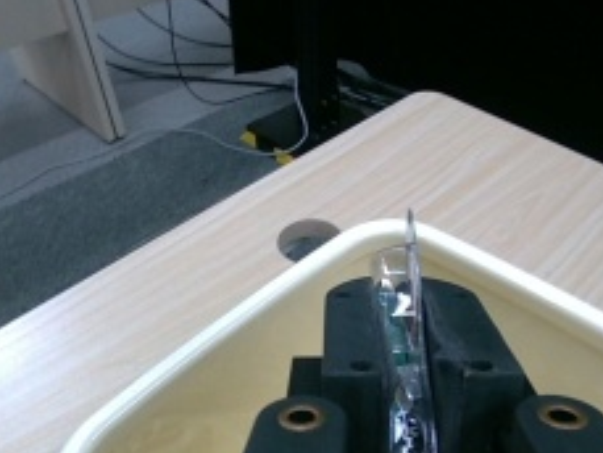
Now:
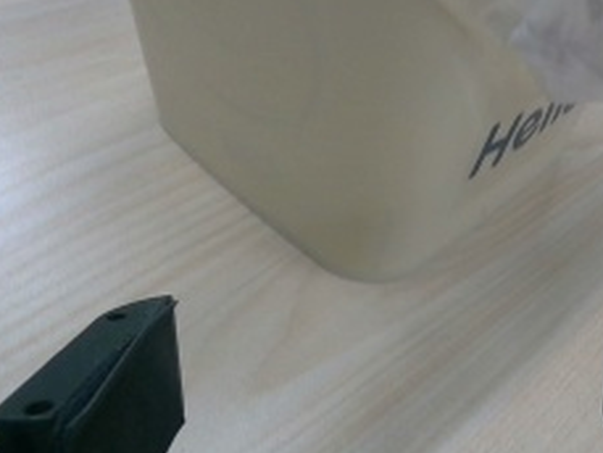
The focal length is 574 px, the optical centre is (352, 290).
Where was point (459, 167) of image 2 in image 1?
out of view
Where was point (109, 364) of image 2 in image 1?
on the gripper
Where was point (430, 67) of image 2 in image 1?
out of view
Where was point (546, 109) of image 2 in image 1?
out of view
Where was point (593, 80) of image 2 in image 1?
out of view
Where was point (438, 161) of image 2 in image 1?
out of view
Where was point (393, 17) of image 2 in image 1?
out of view
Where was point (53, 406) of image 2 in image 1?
on the gripper
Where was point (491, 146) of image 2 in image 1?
out of view
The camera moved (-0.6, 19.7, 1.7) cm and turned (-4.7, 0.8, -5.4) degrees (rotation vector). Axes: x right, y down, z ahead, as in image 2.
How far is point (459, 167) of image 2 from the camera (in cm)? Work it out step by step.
Same point in image 1: out of view, so can't triangulate
Estimated depth ≈ 17.0 cm
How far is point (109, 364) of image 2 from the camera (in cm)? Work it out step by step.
Same point in image 1: it moves with the camera, so can't triangulate
Estimated depth ≈ 7.5 cm
